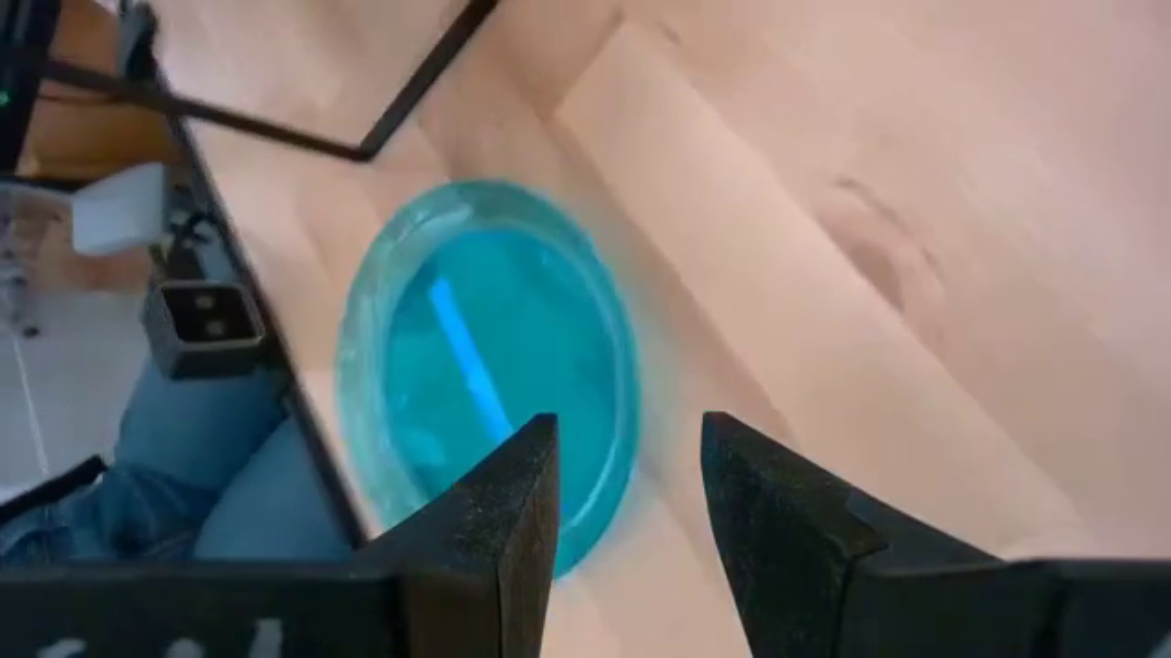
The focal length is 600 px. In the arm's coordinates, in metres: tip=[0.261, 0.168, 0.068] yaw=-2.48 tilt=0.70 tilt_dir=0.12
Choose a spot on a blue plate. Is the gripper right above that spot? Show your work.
Blue plate: pixel (485, 344)
Spot straight below the gripper: (777, 390)
Offset right in the image ≈ -0.116 m
Offset up in the image ≈ 0.011 m
Image right, in the arm's axes = (cos(yaw), sin(yaw)) = (cos(-2.48), sin(-2.48)) = (-0.789, -0.614)
Image up, in the arm's axes = (-sin(yaw), cos(yaw)) = (0.614, -0.789)
Move = offset right * image right + offset up * image up = -0.116 * (-0.789, -0.614) + 0.011 * (0.614, -0.789) = (0.098, 0.063) m
New position = tip + move = (0.261, 0.168) + (0.098, 0.063) = (0.359, 0.231) m
Distance to move = sqrt(0.098^2 + 0.063^2) = 0.117 m
Lined up (within 0.02 m)? 0.117 >= 0.02, so no
